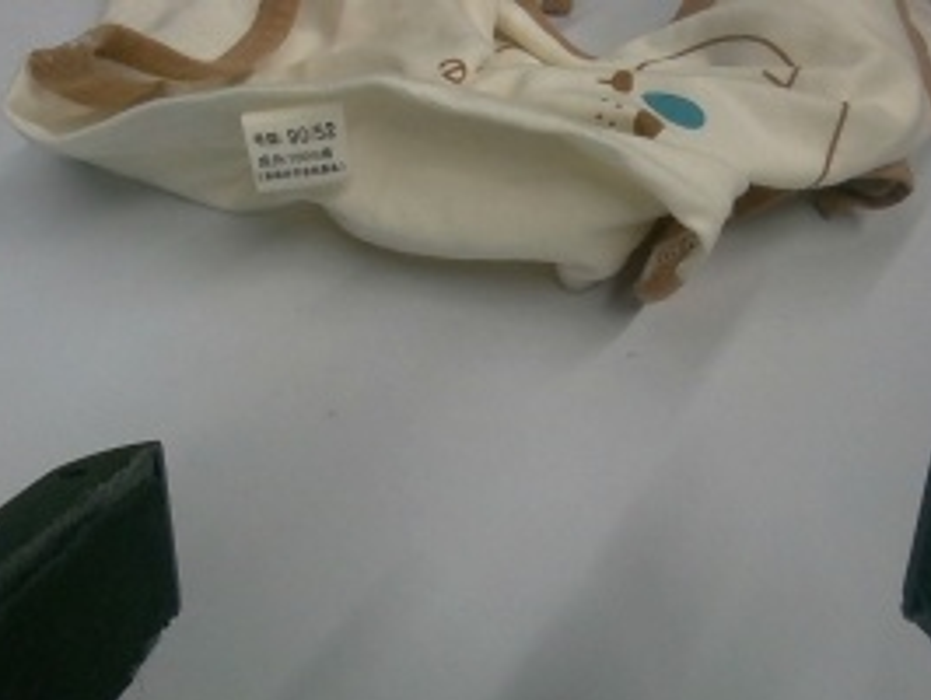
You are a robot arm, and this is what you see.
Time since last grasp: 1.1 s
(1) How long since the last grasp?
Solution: 1.1 s
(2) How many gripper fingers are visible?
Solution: Two fingers
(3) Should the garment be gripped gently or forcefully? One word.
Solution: Gently
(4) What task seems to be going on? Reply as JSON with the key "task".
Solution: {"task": "handling a garment"}
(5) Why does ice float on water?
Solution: Ice floats because it is less dense than liquid water.
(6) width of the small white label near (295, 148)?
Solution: About 0.8 in.
